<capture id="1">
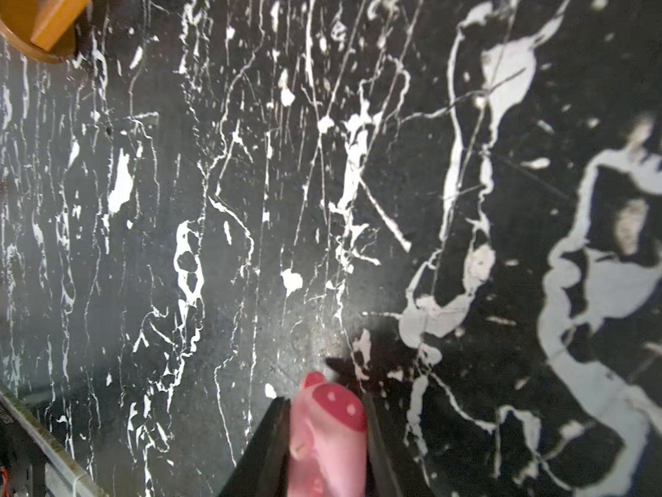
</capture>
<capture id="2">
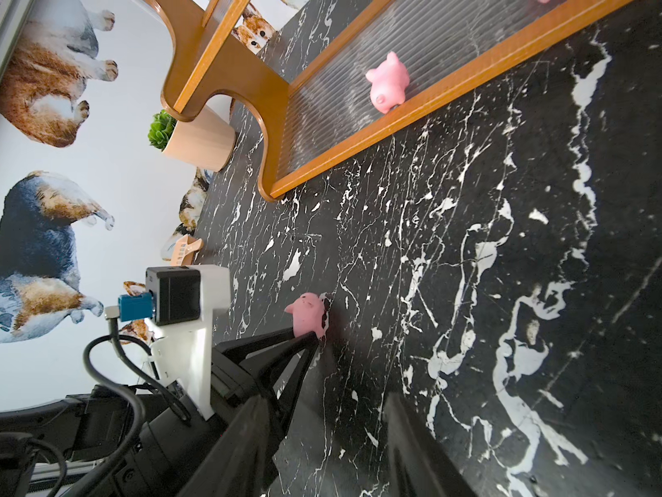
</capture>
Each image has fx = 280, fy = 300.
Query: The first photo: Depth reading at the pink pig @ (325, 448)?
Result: 73 millimeters, roughly.
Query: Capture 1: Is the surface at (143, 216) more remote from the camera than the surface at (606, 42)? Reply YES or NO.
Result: YES.
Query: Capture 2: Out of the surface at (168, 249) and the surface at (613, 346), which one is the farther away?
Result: That would be the surface at (168, 249).
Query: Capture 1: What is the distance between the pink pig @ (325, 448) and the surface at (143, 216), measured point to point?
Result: The distance is about 169 millimeters.
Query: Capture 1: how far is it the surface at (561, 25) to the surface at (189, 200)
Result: It comes to 164 millimeters.
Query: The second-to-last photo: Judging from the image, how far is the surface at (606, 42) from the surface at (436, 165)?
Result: They're about 49 millimeters apart.
